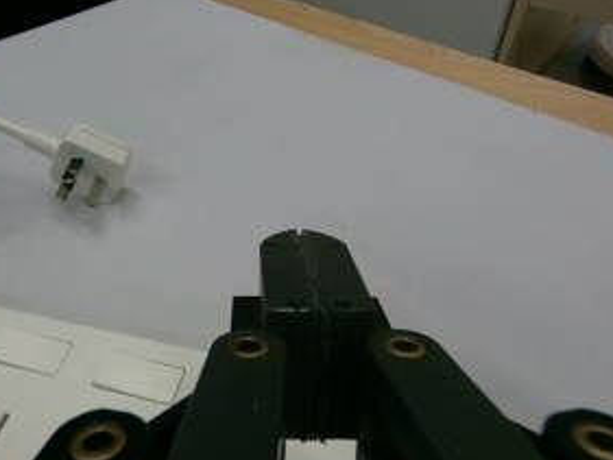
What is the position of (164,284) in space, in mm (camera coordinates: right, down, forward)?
(-66, 25, 216)

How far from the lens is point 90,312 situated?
0.203 meters

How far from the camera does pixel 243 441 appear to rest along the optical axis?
0.051 m

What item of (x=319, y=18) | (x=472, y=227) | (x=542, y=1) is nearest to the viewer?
(x=472, y=227)

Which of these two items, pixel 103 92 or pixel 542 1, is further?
pixel 542 1

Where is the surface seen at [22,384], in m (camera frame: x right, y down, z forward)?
(-0.097, 0.053, 0.152)

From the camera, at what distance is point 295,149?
0.969ft

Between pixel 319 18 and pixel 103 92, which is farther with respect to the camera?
pixel 319 18

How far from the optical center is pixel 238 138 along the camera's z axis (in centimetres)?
30.2

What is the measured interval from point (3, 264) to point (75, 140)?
7.2 cm

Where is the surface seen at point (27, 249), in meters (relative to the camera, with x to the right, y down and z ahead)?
(-0.143, 0.010, 0.228)

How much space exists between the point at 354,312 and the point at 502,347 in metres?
0.147

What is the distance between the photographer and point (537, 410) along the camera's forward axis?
0.181 m

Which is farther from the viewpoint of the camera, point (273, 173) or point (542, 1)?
point (542, 1)

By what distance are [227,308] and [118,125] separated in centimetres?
17.4

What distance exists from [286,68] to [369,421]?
339 mm

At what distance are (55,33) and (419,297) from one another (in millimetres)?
404

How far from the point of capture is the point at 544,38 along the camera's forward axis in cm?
147.6

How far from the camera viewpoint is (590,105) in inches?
14.58

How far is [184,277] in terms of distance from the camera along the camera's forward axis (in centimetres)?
21.9

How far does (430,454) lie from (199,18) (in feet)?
1.519

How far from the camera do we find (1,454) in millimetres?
136

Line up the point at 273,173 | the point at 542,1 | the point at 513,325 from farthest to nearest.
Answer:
the point at 542,1 > the point at 273,173 > the point at 513,325
